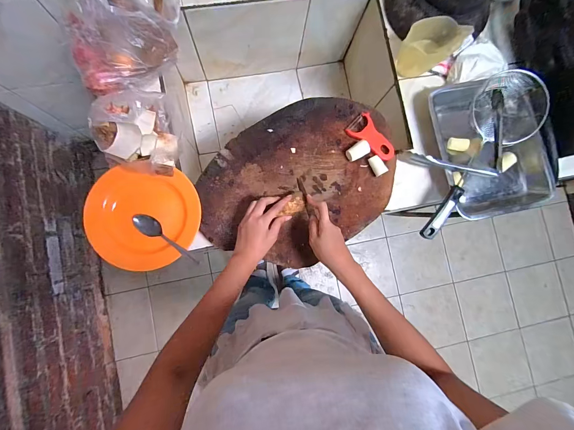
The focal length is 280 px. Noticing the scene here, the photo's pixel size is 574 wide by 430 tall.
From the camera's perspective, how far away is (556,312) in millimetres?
1429

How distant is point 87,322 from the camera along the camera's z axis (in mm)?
1091

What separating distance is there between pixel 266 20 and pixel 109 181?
21.34 inches

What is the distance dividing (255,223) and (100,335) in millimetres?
1088

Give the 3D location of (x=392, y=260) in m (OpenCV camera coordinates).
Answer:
(0.529, 0.227, 1.381)

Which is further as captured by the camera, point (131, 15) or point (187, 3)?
point (187, 3)

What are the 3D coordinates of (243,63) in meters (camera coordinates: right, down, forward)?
(-0.130, -0.457, 0.832)

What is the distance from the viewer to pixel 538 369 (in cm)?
138.8

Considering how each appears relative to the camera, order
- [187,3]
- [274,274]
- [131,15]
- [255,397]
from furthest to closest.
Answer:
[274,274] > [187,3] > [131,15] > [255,397]

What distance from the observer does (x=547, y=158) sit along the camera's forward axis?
0.620 m

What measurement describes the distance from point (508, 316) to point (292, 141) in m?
1.543

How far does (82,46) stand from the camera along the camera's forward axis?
0.523 meters

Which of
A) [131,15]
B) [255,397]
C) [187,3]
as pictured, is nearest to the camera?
[255,397]

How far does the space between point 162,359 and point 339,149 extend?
1.595 ft

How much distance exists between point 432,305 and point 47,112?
5.923 feet

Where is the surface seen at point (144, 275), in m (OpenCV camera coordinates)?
(-0.639, 0.271, 1.238)

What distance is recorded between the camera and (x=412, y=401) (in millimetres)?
212

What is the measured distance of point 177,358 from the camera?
1.206 ft

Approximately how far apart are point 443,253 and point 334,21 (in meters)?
1.164

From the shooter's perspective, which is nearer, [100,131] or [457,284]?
[100,131]

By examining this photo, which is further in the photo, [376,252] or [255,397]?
[376,252]

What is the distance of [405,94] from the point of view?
2.116ft

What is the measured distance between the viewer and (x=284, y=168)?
580 mm
